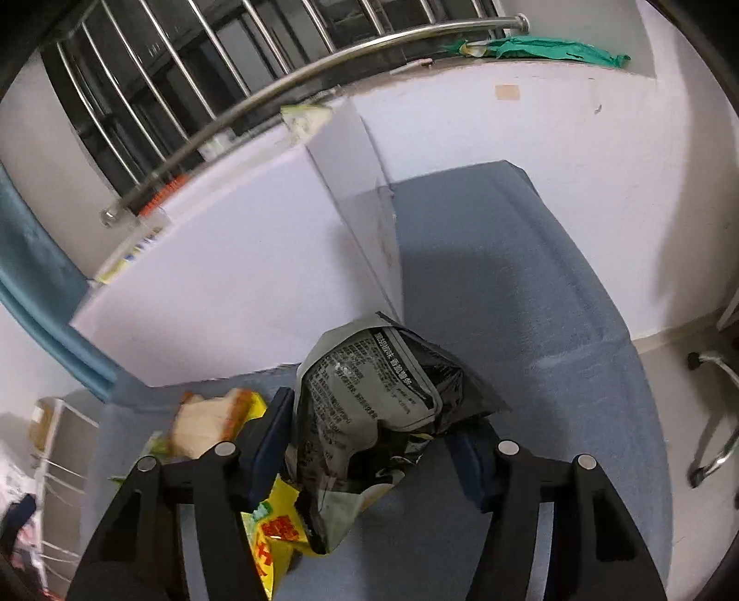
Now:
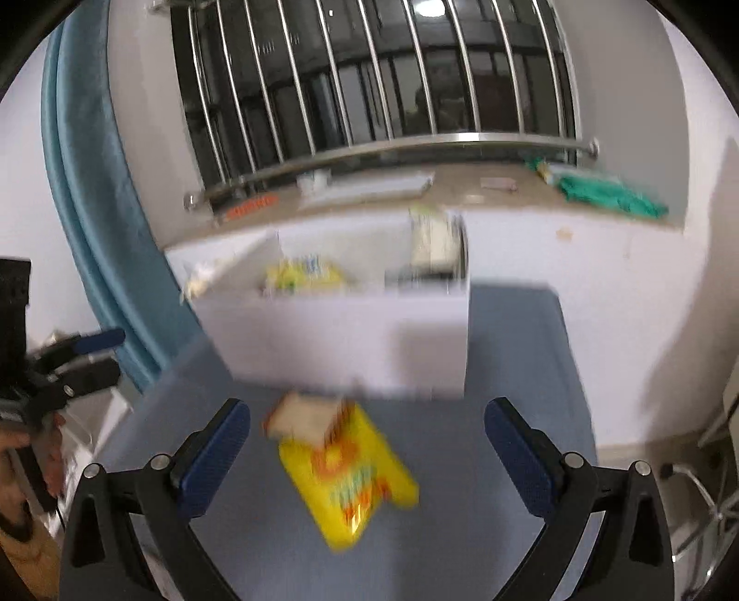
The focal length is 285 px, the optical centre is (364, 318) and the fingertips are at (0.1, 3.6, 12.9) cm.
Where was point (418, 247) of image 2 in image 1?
[295, 146]
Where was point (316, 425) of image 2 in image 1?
[217, 424]
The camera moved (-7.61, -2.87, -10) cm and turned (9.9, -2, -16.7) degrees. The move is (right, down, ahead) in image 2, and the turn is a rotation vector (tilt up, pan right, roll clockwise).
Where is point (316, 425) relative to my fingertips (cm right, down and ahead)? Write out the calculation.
In image 1: (217, 424)
Lens distortion: too large to triangulate
Estimated depth ≈ 24.2 cm
Right of the camera ≈ -4.3 cm
Down from the camera ≈ 9.5 cm
Offset = (right, down, depth) − fingertips = (-4.3, 9.5, 24.2) − (0.1, 3.6, 12.9) = (-4.4, 5.9, 11.3) cm
Would the fingertips close on that exact spot? no
